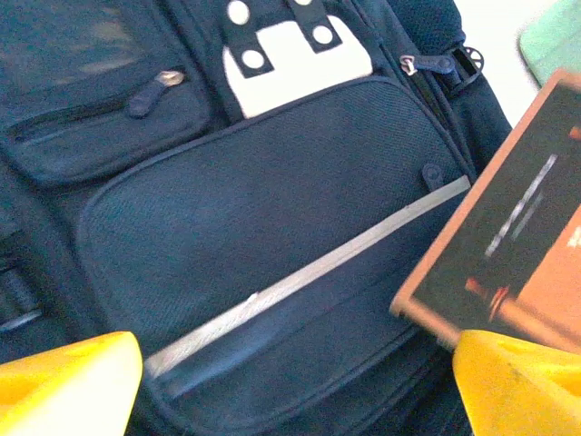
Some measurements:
> Compute the x-y correction (end-effector frame, no approach) needed to point the gripper at the bag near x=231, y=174. (Unit: cm)
3.8 to the left, then 0.3 up
> Distance the end effector must still advance to draw level with the bag? (Unit: cm) Just the number.
13.2
> What two moves in the plane perpendicular to the gripper's axis would put the TCP in line with the zip near x=43, y=124? (Unit: cm)
13.9 to the left, then 3.4 up
> if the hand moves 30 cm straight ahead, does it still fall short of the zip near x=43, y=124
No.
